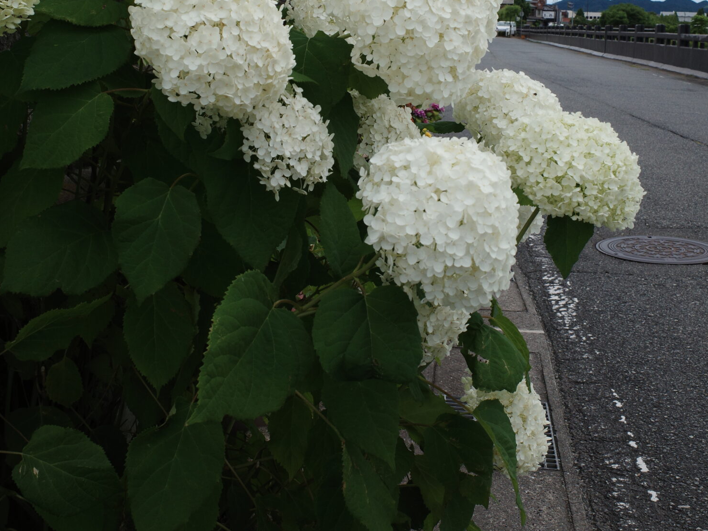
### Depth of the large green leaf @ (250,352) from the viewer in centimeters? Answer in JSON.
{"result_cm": 104.9}

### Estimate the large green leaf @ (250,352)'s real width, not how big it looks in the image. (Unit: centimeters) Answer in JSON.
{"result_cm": 9.6}

